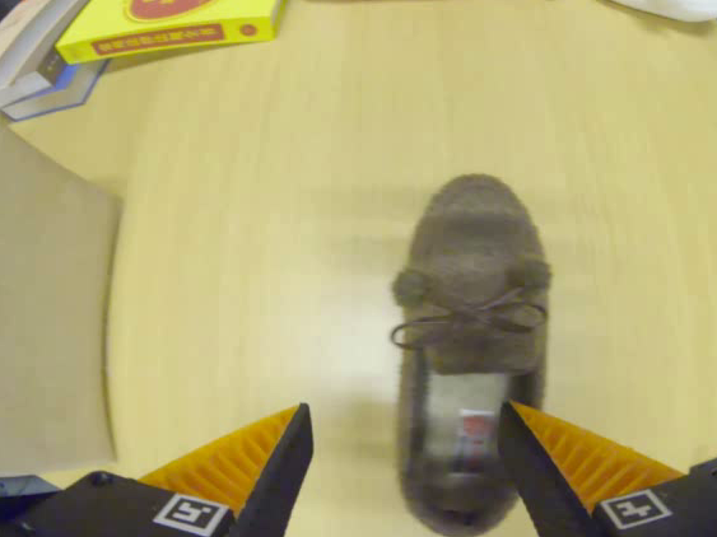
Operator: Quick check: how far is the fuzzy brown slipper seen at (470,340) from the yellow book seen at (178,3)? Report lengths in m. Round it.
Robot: 0.47
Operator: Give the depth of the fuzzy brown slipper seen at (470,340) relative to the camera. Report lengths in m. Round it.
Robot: 0.18
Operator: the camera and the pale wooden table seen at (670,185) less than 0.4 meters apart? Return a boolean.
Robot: True
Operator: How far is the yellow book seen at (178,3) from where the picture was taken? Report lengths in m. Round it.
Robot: 0.33
